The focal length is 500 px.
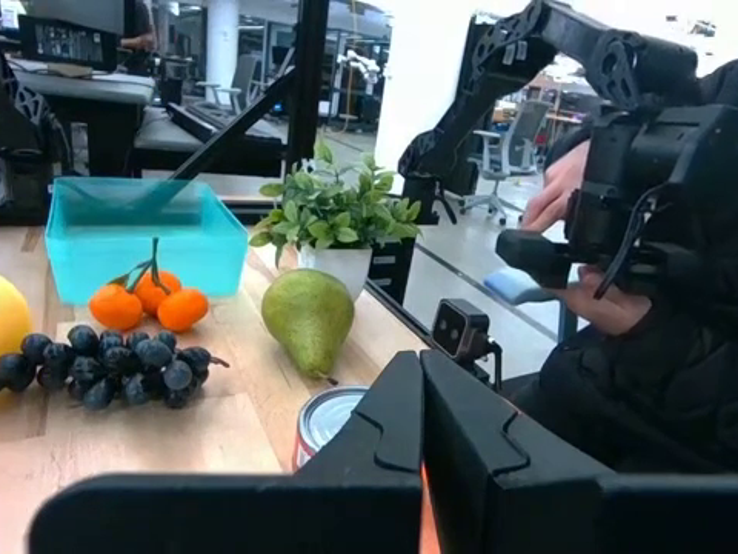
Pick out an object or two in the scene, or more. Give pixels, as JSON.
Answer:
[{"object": "person", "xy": [680, 233]}]

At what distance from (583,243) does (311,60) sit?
53.3 centimetres

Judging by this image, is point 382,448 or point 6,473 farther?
point 6,473

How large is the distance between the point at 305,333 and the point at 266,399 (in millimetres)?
59

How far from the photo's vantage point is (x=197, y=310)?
44.0 cm

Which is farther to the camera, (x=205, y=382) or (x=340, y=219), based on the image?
(x=340, y=219)

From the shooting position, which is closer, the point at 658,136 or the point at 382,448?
the point at 382,448

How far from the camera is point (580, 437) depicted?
0.43 meters

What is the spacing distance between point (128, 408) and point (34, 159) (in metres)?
0.45

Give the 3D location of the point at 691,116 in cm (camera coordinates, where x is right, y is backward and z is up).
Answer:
(18.9, -28.7, 9.4)

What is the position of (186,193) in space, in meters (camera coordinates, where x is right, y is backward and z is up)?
(-0.253, -0.694, 0.116)

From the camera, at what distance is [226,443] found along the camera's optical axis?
32.4 centimetres

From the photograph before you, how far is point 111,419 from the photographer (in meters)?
0.33

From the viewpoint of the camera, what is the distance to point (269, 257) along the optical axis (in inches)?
25.17

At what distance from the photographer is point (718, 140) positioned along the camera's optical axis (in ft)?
0.91

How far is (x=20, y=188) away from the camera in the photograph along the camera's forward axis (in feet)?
2.07

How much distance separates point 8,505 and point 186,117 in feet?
3.23

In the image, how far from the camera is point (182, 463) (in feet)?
1.00
